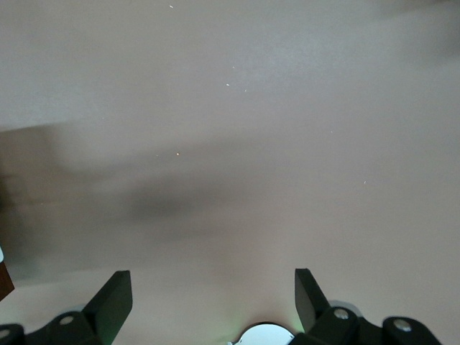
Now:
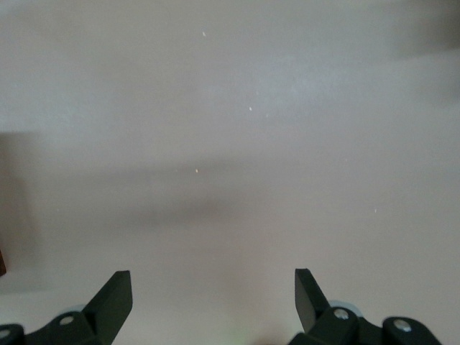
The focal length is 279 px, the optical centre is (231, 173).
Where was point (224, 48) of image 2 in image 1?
[194, 21]
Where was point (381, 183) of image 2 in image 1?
[369, 153]
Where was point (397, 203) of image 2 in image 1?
[386, 172]
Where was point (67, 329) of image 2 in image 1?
on the gripper
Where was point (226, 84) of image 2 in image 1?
[200, 60]
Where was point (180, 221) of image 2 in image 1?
[166, 207]
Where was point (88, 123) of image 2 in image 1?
[61, 112]
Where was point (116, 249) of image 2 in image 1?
[106, 239]
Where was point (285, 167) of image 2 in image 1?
[269, 143]
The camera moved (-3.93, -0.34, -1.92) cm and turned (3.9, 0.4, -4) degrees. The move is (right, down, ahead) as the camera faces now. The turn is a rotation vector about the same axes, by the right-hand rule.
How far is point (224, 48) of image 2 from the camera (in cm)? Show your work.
Match in image 1: (194, 21)
Lens distortion: small
With the camera's turn undone = (194, 21) rotated by (-3.9, -0.4, 4) degrees = (203, 42)
Shift in x = 203 - 224 = -21 px
Pixels from centre = 203 - 231 = -28 px
Depth = (focal length * move right - pixels from centre * move ahead) / shift = (279 * (-3.93) - (-28) * (-1.92)) / (-21) = (-1096.47 - 53.76) / (-21) = -1150.23 / (-21) = 54.8 cm
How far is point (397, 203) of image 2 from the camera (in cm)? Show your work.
Match in image 1: (386, 172)
Lens distortion: small
With the camera's turn undone = (386, 172) rotated by (-3.9, -0.4, 4) degrees = (383, 202)
Shift in x = 383 - 397 = -14 px
Pixels from centre = 383 - 231 = 152 px
Depth = (focal length * move right - pixels from centre * move ahead) / shift = (279 * (-3.93) - 152 * (-1.92)) / (-14) = (-1096.47 - (-291.84)) / (-14) = -804.63 / (-14) = 57.5 cm
